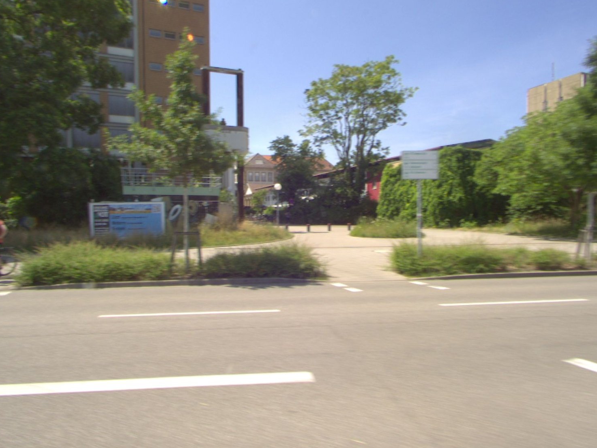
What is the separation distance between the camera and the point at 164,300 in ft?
26.0

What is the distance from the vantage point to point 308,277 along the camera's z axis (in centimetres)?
1054

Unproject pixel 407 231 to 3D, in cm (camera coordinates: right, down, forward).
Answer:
(615, 43, 2268)

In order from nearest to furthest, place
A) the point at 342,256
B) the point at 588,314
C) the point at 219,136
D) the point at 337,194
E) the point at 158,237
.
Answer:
the point at 588,314 < the point at 219,136 < the point at 342,256 < the point at 158,237 < the point at 337,194

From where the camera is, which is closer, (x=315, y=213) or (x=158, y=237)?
(x=158, y=237)

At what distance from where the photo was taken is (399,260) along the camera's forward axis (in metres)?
11.4

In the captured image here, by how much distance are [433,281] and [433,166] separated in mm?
3064

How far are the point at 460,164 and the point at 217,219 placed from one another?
1916 cm

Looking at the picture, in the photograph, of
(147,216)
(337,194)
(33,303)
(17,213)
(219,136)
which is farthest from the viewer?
(337,194)

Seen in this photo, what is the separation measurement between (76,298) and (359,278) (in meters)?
6.77

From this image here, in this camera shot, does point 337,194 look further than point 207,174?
Yes

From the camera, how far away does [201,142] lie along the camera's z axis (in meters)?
10.1

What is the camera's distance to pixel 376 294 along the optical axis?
28.0 ft

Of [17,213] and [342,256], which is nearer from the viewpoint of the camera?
[342,256]

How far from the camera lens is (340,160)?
43.9m

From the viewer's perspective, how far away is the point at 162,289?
30.2ft

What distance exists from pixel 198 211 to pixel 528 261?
1493 centimetres

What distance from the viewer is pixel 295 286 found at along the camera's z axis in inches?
378

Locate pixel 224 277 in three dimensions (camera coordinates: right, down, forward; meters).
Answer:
(-1.93, 1.34, 10.33)

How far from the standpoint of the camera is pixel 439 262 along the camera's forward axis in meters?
11.0

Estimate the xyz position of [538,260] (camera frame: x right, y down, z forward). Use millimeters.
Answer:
(6878, 1011, 11585)

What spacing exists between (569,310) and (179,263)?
8.78 m

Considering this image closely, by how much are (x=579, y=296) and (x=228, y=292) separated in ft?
24.3
